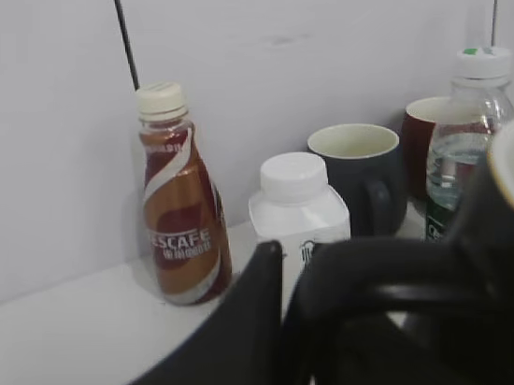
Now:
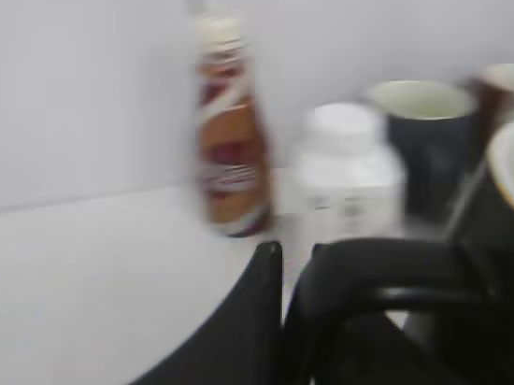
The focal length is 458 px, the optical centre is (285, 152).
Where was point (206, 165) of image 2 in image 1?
[160, 235]
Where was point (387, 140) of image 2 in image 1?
[328, 183]
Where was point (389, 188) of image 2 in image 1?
[343, 225]
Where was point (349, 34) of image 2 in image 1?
[277, 92]
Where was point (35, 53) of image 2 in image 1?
out of view
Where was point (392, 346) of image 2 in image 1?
on the gripper
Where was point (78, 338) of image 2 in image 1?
out of view
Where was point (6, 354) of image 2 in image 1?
out of view
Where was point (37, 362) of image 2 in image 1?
out of view
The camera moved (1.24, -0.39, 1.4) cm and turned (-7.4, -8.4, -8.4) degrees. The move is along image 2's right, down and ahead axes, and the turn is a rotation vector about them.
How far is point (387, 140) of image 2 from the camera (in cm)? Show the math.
Match in image 1: (328, 183)
Lens distortion: small
Corrected for the turn = (328, 183) rotated by (7.4, 8.4, 8.4) degrees = (396, 135)
Disparity in x = 396 - 387 = 9 px, too small to triangulate
Depth ≈ 34.2 cm
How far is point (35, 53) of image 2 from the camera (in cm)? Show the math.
Match in image 1: out of view, so can't triangulate
Depth ≈ 33.0 cm
